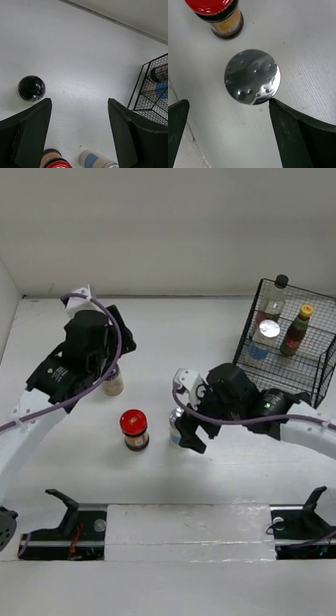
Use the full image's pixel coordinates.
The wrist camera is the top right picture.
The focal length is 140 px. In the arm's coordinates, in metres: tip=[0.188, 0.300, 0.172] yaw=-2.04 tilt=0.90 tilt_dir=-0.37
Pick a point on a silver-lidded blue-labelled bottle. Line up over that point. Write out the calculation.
Silver-lidded blue-labelled bottle: pixel (252, 76)
Spot straight below the gripper: (240, 94)
Gap right in the picture ≈ 0.025 m
Gap up in the picture ≈ 0.025 m
Picture right, in the arm's axes = (cos(yaw), sin(yaw)) = (cos(-2.04), sin(-2.04)) = (-0.452, -0.892)
Picture up, in the arm's axes = (-sin(yaw), cos(yaw)) = (0.892, -0.452)
Move = gap right × picture right + gap up × picture up = 0.025 × (-0.452, -0.892) + 0.025 × (0.892, -0.452) = (0.011, -0.034) m
New position = tip + move = (0.188, 0.300) + (0.011, -0.034) = (0.199, 0.266) m
Distance to move = √(0.011² + (-0.034)²) = 0.036 m
Already lined up (within 0.02 m)? 0.036 ≥ 0.02, so no
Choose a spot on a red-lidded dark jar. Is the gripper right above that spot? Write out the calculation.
Red-lidded dark jar: pixel (216, 11)
Spot straight below the gripper: (240, 94)
Gap right in the picture ≈ -0.014 m
Gap up in the picture ≈ 0.102 m
Picture right, in the arm's axes = (cos(yaw), sin(yaw)) = (cos(-2.04), sin(-2.04)) = (-0.452, -0.892)
Picture up, in the arm's axes = (-sin(yaw), cos(yaw)) = (0.892, -0.452)
Move = gap right × picture right + gap up × picture up = -0.014 × (-0.452, -0.892) + 0.102 × (0.892, -0.452) = (0.097, -0.034) m
New position = tip + move = (0.188, 0.300) + (0.097, -0.034) = (0.285, 0.266) m
Distance to move = √(0.097² + (-0.034)²) = 0.103 m
Lined up (within 0.02 m)? 0.103 ≥ 0.02, so no
